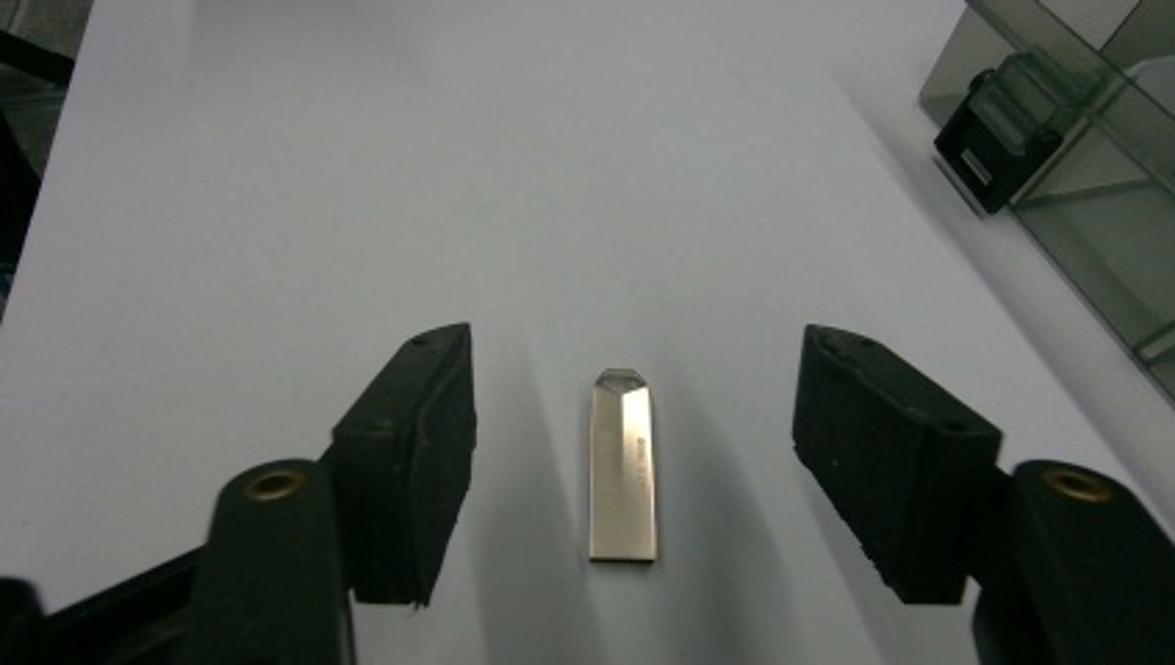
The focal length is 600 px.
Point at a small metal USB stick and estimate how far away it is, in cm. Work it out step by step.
Position in the image: (624, 464)
Edge pixels: (622, 369), (622, 561)
Apparent size = 561 - 369 = 192 px
Actual size ~ 3.8 cm
Depth = focal length * actual size / apparent size = 600 * 3.8 / 192 = 11.9 cm
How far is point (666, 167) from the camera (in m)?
0.166
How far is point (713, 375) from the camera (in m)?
0.132
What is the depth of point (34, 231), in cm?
14.9
